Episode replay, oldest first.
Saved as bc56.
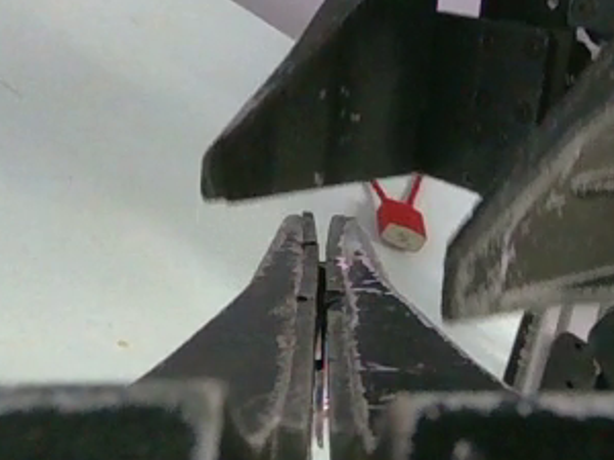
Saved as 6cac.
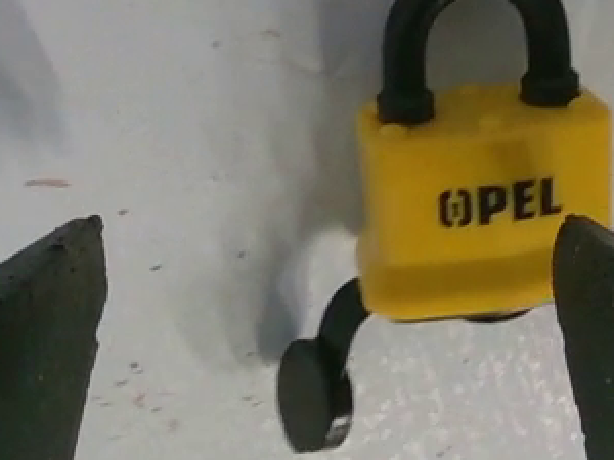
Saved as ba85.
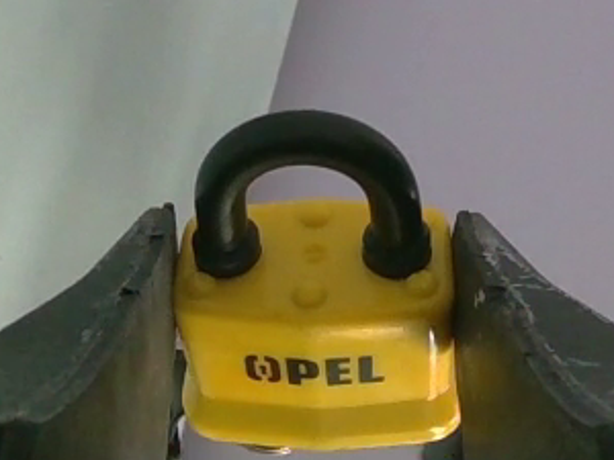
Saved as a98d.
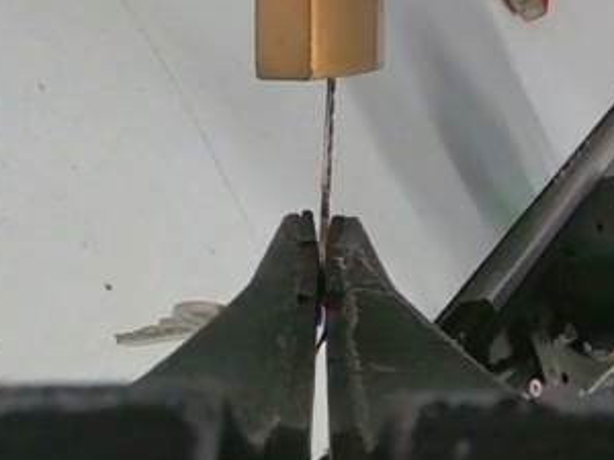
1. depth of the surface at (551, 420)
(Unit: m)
0.035 meters
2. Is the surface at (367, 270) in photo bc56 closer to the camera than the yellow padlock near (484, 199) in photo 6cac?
yes
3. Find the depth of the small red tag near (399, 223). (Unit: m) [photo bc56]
0.640 meters
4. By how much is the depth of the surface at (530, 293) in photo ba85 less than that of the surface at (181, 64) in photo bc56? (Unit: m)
0.580 meters
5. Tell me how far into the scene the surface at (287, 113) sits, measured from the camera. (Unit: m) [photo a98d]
0.407 meters
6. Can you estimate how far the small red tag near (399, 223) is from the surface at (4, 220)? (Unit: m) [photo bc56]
0.270 meters
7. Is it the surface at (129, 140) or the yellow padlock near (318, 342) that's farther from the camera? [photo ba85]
the surface at (129, 140)
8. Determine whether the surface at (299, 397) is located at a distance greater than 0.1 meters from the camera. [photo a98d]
no
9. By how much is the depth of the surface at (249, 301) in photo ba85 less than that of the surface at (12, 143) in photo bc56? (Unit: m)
0.430 meters
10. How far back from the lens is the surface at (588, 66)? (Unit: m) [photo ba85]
0.762 meters
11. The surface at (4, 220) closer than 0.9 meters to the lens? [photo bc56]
yes
